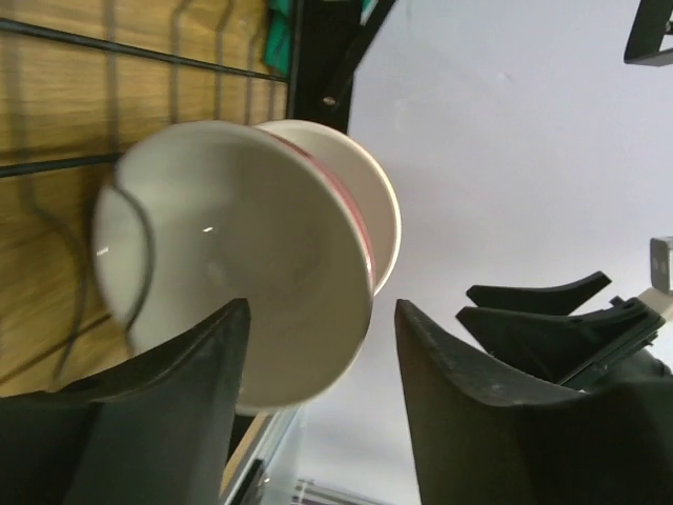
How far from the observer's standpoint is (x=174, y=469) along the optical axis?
0.272 feet

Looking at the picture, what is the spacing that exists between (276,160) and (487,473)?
4.65 inches

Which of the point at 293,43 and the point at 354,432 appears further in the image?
the point at 354,432

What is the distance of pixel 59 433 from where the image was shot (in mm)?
50

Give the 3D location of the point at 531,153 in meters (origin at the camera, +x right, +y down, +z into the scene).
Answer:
(0.233, -0.126, 0.495)

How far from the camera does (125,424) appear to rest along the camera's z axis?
0.07 metres

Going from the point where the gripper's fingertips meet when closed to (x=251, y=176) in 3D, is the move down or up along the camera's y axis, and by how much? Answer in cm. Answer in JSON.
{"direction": "up", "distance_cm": 5.1}

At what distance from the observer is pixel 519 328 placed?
30.1cm

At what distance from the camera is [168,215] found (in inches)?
6.97

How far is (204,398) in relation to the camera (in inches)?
3.98

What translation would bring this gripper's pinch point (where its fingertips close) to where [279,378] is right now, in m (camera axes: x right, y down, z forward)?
(-0.018, 0.031, 0.020)

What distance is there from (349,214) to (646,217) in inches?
19.99

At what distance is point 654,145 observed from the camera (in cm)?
46.2

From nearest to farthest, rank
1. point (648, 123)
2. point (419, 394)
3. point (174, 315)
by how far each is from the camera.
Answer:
point (419, 394) < point (174, 315) < point (648, 123)

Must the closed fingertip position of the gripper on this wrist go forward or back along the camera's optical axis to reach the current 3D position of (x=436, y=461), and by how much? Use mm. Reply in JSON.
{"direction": "back", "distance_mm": 60}

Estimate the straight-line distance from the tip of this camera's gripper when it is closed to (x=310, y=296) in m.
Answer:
0.03

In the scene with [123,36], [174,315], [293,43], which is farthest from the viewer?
[293,43]

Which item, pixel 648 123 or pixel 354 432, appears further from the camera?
pixel 354 432

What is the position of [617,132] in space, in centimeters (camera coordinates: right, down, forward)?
(31.8, -14.3, 46.5)

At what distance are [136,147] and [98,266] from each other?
0.175ft

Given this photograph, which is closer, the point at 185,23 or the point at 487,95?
the point at 185,23

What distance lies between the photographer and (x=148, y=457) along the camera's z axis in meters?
0.07

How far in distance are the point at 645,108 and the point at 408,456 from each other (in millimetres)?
611

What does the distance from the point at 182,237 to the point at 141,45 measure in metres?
0.08

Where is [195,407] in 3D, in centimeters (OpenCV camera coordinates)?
(-3.3, 3.5, 9.5)

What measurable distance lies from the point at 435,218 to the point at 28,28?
0.48 meters

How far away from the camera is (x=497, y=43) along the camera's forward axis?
461mm
